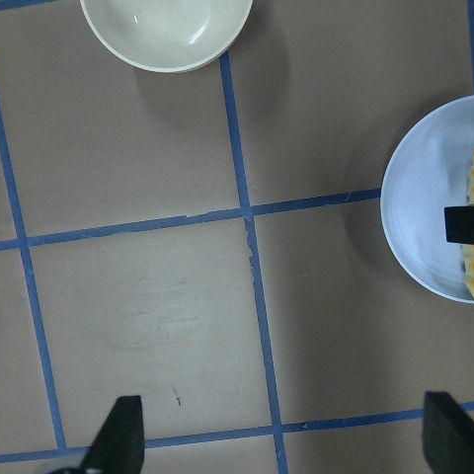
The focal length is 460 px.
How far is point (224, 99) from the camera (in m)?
0.459
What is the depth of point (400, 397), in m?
0.487
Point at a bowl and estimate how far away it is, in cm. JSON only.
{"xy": [157, 35], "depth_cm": 44.3}
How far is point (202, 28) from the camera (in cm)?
44.3
